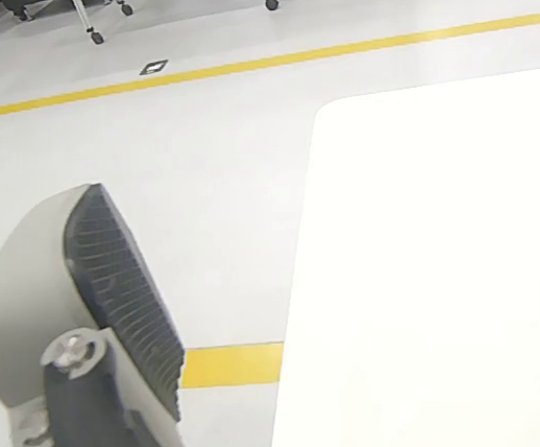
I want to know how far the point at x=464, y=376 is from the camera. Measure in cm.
28.3 centimeters from the camera.
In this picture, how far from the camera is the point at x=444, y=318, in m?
That's 0.312 meters.
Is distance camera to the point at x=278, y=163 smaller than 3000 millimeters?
Yep
